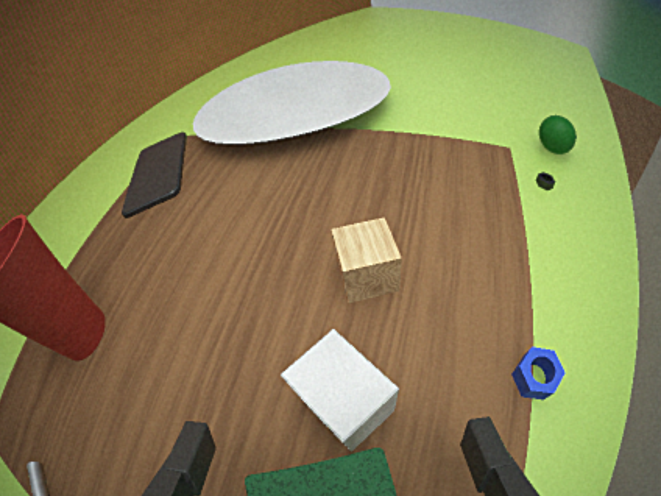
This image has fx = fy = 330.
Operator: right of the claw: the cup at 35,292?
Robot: No
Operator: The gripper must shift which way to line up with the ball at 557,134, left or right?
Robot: I'm going with right.
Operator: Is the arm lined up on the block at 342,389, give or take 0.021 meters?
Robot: Yes
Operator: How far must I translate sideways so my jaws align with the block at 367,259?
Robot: About 17 millimeters right, I think.
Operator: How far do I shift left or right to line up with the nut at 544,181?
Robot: I'd say 187 millimeters right.
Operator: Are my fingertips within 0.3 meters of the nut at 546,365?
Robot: Yes
